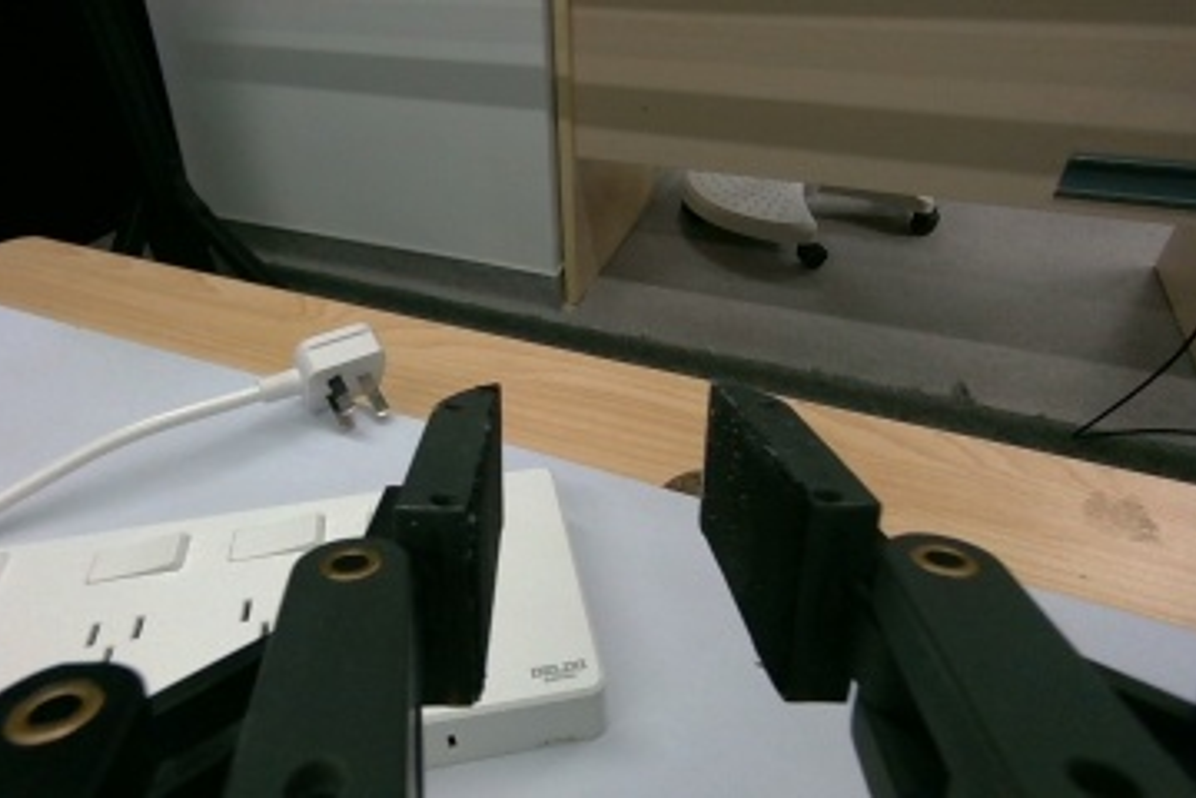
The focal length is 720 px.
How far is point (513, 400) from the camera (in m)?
0.356
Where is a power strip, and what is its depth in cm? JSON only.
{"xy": [151, 596], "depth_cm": 21.7}
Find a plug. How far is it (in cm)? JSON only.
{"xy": [337, 357], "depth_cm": 29.8}
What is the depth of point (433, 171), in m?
1.447
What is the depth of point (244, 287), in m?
0.457
